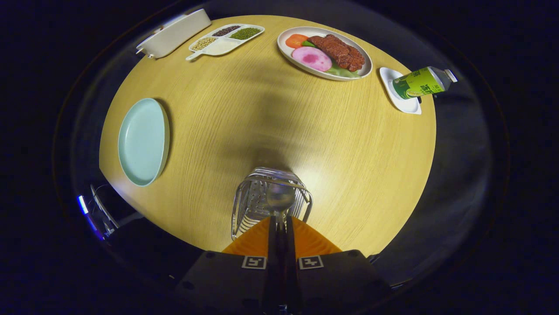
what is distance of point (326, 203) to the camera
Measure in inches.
About 9.4 in.
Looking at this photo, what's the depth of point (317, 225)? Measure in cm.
About 24.4 cm.
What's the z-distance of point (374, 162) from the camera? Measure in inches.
About 9.2 in.
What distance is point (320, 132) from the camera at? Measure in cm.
About 22.3 cm.
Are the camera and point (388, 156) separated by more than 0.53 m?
No.
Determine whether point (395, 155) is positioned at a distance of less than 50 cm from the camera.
Yes.
